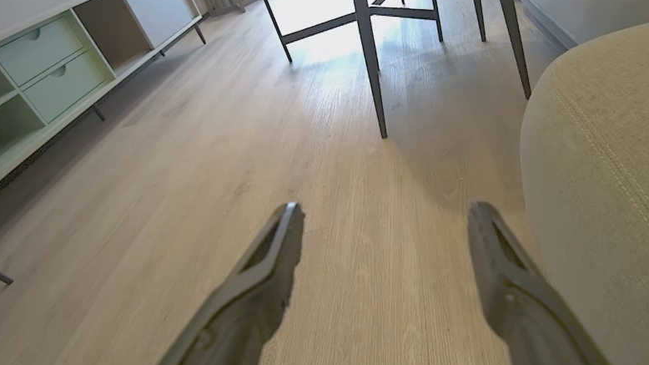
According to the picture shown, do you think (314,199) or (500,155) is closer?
(500,155)

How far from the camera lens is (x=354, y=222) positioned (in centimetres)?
87.4

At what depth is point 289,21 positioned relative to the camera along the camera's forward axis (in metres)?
2.50

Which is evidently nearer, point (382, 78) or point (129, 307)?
point (129, 307)

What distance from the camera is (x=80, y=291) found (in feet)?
3.48

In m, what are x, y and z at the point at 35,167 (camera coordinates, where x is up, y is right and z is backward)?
(0.070, -1.230, -1.934)

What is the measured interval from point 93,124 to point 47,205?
2.443 feet

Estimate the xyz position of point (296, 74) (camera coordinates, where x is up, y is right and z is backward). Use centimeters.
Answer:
(45.3, -11.6, -174.4)

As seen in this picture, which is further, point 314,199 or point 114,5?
point 114,5

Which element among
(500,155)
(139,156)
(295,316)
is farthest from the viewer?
(139,156)

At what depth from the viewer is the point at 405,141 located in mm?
1040

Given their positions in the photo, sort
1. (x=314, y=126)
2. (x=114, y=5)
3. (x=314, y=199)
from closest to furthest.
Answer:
(x=314, y=199) < (x=314, y=126) < (x=114, y=5)

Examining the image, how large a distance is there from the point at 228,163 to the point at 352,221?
57.7 centimetres

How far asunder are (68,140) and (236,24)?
4.719ft

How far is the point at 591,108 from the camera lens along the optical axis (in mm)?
341

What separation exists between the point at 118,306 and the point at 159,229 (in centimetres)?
23.8

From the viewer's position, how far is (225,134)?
1497 millimetres

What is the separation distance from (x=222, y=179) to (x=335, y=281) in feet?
1.97

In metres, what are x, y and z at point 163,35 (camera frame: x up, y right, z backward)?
(0.815, -0.886, -2.359)

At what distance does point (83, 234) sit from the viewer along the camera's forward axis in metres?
1.29

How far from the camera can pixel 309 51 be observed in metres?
1.93

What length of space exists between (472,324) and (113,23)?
2295mm

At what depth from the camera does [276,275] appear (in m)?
0.09
